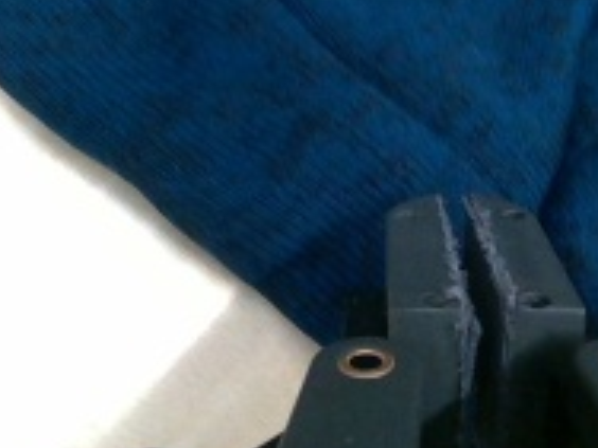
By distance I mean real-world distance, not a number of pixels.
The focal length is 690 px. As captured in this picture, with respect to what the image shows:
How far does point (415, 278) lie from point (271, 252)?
0.026 meters

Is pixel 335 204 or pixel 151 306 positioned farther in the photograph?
pixel 151 306

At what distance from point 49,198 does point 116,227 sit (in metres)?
0.013

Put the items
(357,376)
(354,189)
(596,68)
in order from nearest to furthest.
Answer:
(357,376) < (354,189) < (596,68)

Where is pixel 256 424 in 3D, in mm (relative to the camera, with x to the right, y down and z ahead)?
(-7, 34, 118)

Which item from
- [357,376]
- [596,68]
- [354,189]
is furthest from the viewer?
[596,68]

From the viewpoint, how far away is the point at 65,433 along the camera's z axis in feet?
0.382

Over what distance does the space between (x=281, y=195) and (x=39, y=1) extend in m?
0.055

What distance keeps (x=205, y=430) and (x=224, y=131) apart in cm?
5.0

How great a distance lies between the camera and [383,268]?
0.099 m

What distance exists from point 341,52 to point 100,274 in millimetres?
57

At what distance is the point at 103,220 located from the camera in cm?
12.8

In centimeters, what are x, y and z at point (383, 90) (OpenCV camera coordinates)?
(1.4, -2.2, 11.1)

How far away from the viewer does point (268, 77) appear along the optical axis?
0.112 m

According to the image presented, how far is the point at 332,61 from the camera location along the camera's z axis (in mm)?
112

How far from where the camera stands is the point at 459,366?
7.7 centimetres

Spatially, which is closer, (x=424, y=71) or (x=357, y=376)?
(x=357, y=376)

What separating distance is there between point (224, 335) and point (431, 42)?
62 millimetres

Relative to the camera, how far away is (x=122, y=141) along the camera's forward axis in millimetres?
111

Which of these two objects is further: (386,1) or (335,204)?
(386,1)

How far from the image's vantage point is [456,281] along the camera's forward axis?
8.0 centimetres

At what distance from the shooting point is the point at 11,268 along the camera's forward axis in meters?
0.124

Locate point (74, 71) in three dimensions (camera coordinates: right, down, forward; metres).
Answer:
(-0.035, -0.024, 0.114)
